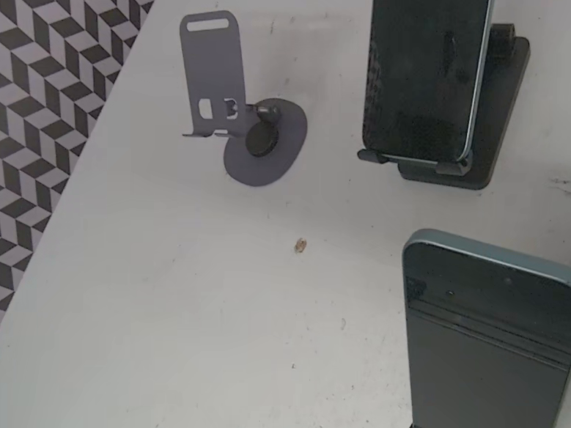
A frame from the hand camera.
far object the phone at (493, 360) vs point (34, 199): Point (34, 199)
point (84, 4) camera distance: 0.609 metres
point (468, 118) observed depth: 0.290 metres
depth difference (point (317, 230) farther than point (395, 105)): 0.086 metres
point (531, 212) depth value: 0.325 metres
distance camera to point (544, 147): 0.340 metres
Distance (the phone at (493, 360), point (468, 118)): 0.145 metres
